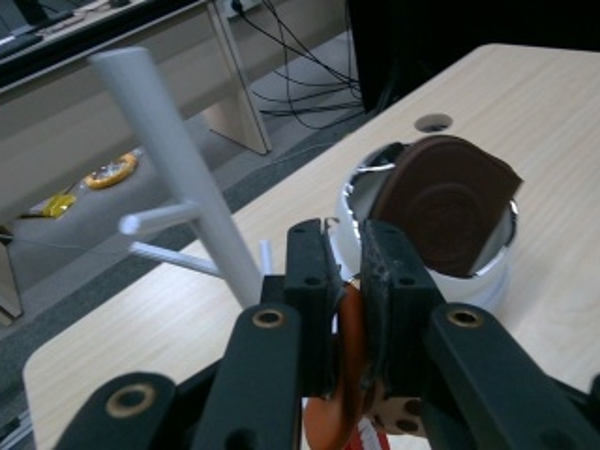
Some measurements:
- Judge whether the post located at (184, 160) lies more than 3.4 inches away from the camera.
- Yes
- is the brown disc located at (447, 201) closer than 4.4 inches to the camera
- No
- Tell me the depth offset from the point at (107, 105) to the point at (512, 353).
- Around -55.9 inches, I think.
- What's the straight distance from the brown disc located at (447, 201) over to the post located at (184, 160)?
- 7.0 inches or so.
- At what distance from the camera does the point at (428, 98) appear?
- About 23.6 inches.
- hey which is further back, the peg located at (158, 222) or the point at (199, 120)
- I think the point at (199, 120).
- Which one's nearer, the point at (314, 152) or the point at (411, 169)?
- That's the point at (411, 169).
